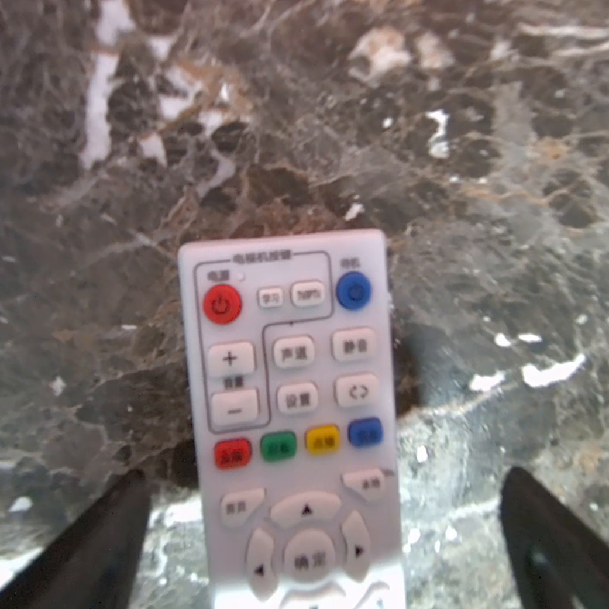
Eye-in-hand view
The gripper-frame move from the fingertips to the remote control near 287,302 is 0.7cm to the left, 3.8cm up and 2.0cm forward.
